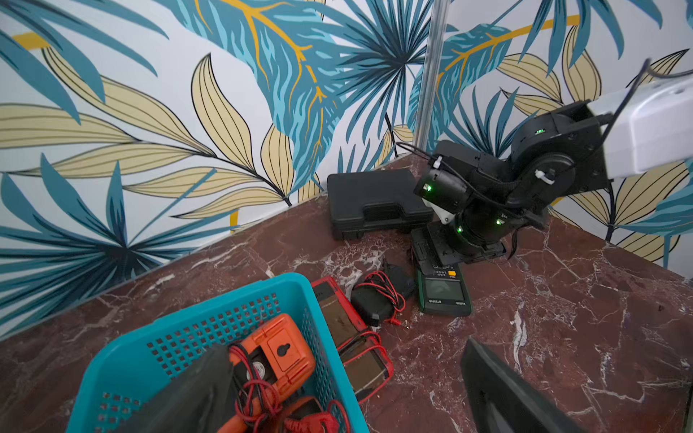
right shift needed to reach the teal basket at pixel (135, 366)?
No
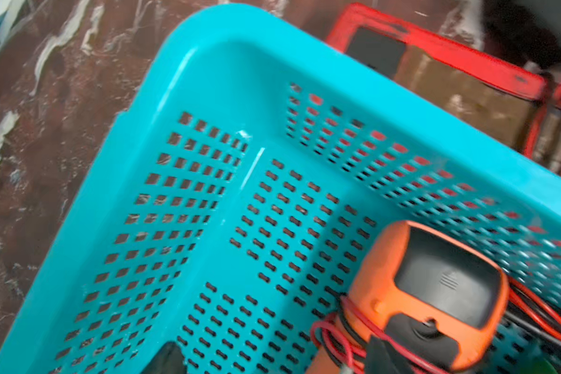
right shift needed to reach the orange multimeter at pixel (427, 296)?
Yes
